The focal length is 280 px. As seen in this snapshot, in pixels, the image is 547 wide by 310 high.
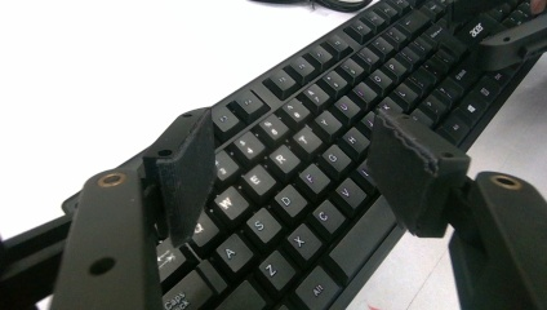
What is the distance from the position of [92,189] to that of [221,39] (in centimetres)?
18.0

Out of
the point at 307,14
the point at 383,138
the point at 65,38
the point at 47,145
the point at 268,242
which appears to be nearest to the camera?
the point at 383,138

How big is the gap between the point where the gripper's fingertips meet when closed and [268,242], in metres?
0.055

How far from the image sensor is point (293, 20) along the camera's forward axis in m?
0.243

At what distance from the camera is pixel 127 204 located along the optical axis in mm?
67

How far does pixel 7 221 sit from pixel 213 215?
105mm

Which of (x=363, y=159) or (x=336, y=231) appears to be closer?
(x=336, y=231)

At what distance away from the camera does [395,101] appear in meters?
0.190

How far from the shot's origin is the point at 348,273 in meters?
0.135

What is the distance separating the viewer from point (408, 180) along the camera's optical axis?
0.285 ft

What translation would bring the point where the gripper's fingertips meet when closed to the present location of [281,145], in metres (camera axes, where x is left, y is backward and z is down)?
(0.000, -0.051, -0.001)

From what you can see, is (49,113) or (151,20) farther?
(151,20)

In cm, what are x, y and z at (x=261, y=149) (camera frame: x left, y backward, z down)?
(0.7, -15.5, -0.3)

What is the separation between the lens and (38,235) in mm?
66

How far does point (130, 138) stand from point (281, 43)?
13.7cm

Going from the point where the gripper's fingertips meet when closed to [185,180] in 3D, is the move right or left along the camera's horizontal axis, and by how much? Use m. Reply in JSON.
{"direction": "left", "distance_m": 0.031}

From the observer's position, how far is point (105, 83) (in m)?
0.187

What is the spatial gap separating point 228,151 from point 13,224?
0.114m

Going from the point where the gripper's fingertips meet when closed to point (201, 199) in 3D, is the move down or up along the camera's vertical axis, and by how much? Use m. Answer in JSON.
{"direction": "down", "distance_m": 0.020}

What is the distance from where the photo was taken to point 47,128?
16.7 cm

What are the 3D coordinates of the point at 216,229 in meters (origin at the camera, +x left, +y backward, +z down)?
(0.028, -0.134, 0.035)

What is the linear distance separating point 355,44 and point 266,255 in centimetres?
16.2

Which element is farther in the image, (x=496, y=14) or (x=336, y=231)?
(x=496, y=14)

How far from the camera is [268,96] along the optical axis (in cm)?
17.7

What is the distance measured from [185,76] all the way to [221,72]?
0.084ft

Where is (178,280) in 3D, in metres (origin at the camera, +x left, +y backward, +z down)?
(0.043, -0.126, 0.057)

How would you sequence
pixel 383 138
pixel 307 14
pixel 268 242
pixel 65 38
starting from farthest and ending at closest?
pixel 307 14
pixel 65 38
pixel 268 242
pixel 383 138
